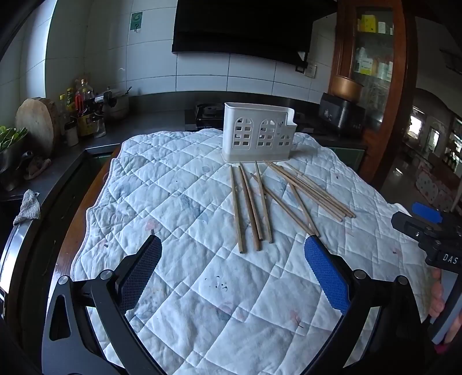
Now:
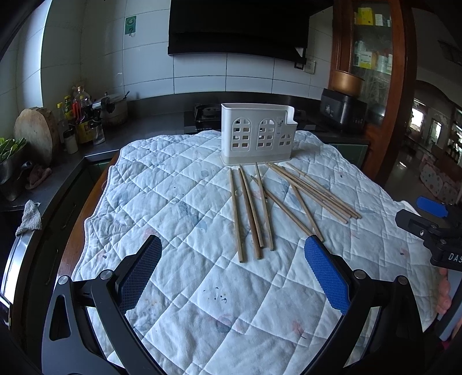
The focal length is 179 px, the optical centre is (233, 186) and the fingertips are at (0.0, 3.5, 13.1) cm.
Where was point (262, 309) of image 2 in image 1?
[261, 297]
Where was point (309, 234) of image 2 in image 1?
[306, 230]
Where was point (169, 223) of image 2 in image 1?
[171, 214]
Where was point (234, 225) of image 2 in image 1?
[234, 218]
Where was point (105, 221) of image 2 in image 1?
[107, 211]
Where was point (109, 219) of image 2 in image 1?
[111, 210]
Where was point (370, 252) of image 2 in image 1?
[363, 249]
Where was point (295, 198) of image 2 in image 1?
[292, 196]
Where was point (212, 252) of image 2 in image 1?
[213, 243]
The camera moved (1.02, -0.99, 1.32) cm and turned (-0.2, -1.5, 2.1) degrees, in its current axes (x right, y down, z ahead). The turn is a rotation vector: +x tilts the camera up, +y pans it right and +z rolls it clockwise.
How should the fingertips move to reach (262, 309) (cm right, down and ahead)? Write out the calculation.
Match in image 1: (261, 297)
Lens distortion: too large to triangulate
Depth by eye: about 17.1 cm
Right of the camera: about 3.5 cm
Down from the camera: about 14.4 cm
Offset = (right, down, depth) - fingertips = (3.5, 14.4, 17.1) - (0.0, 3.5, 13.1) = (3.5, 10.9, 4.0) cm
Would the fingertips close on that exact spot? no
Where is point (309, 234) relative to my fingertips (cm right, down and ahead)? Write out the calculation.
Match in image 1: (306, 230)
Lens distortion: small
Corrected for the turn = (306, 230) rotated by (0.2, 1.5, -2.1) degrees = (313, 227)
Parallax in y = 227 - 234 = -7 px, too small to triangulate
Depth by eye: about 26.2 cm
Right of the camera: about 12.4 cm
Down from the camera: about 7.7 cm
Offset = (right, down, depth) - fingertips = (12.4, 7.7, 26.2) - (0.0, 3.5, 13.1) = (12.4, 4.2, 13.1) cm
Would the fingertips close on that exact spot? no
